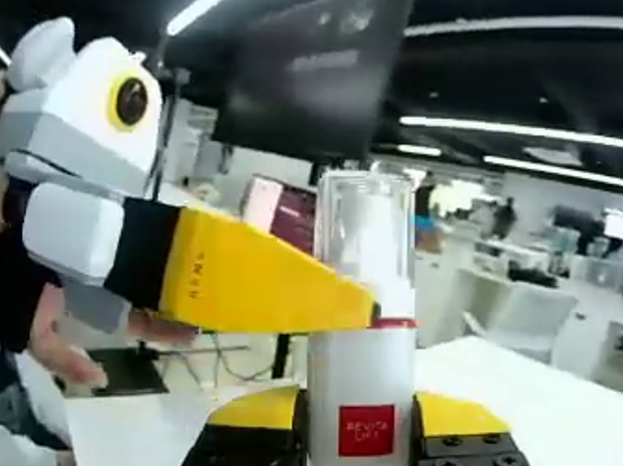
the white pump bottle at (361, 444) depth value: 9.6 centimeters
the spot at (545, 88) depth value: 347.3 centimeters
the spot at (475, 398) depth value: 77.9 centimeters
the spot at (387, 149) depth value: 598.0 centimeters
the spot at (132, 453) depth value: 43.4 centimeters
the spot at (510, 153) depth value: 531.7 centimeters
